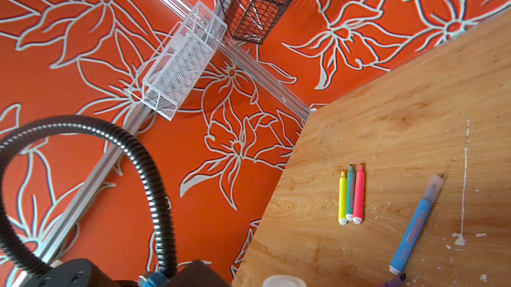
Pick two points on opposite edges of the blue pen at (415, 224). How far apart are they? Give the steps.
Real size ≈ 13.5 cm
Edges: (393, 273), (438, 175)
Size in the image = √((438 - 393)² + (273 - 175)²) = 108 px
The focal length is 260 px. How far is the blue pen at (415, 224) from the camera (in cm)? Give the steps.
Depth = focal length · real size / size in the image = 260 · 13.5 / 108 = 32.5 cm
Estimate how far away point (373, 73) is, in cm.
65.8
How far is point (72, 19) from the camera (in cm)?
63.5
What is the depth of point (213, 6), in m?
0.702
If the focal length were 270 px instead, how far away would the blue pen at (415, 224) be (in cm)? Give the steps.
Depth = focal length · real size / size in the image = 270 · 13.5 / 108 = 33.8 cm
